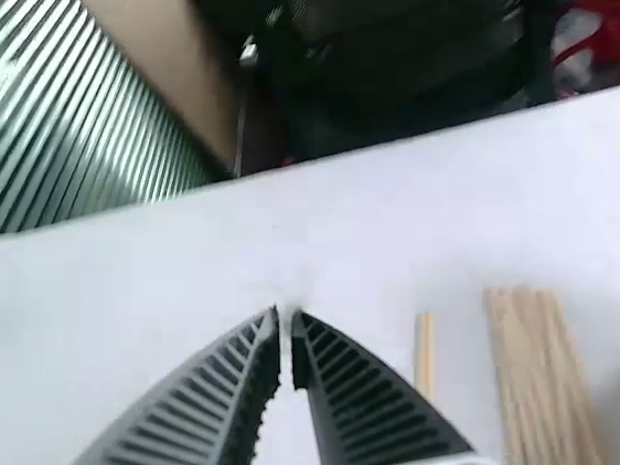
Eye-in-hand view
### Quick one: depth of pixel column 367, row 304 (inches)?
14.3 in

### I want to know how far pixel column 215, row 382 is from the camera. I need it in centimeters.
10.1 cm

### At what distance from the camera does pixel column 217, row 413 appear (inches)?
3.7 in

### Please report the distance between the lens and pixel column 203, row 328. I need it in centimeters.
39.4 cm

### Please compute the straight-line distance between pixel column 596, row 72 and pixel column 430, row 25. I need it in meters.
0.982 m

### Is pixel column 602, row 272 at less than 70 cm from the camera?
Yes

